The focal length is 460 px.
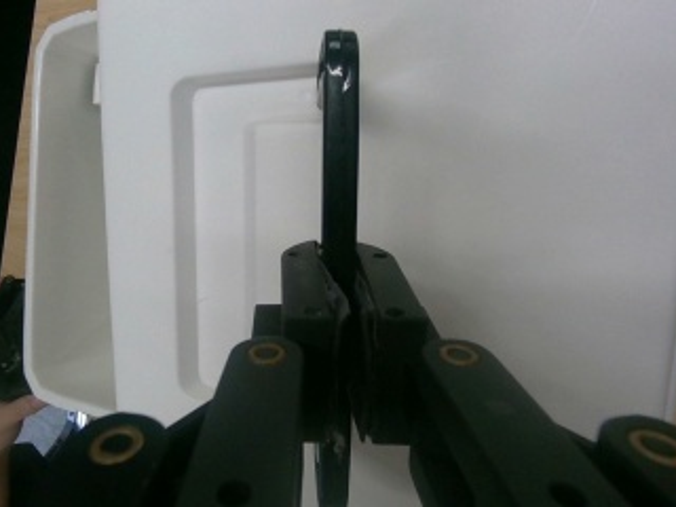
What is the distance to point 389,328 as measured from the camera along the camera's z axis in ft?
0.251

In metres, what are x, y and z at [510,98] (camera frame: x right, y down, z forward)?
(0.052, -0.047, 0.145)

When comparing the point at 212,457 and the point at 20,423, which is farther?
the point at 20,423

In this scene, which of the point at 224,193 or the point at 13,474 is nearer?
the point at 224,193

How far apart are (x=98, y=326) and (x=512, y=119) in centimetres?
31.1

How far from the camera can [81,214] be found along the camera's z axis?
1.026 ft

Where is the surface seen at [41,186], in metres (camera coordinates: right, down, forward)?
(-0.196, -0.044, 0.285)

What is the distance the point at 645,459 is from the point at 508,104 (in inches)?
4.49

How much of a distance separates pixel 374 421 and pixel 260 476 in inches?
1.34

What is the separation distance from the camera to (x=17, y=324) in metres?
0.379

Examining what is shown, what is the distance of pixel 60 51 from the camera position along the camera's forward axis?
28.8cm

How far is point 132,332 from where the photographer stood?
7.46 inches

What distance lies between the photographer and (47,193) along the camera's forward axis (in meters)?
0.289

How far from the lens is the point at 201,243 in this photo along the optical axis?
0.594 ft

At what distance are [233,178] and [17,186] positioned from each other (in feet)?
1.469

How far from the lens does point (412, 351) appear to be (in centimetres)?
7.7

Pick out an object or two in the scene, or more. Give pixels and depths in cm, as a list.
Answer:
- white lid [524, 159]: 14.6 cm
- black handle [339, 148]: 9.0 cm

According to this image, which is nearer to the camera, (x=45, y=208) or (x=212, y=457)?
(x=212, y=457)
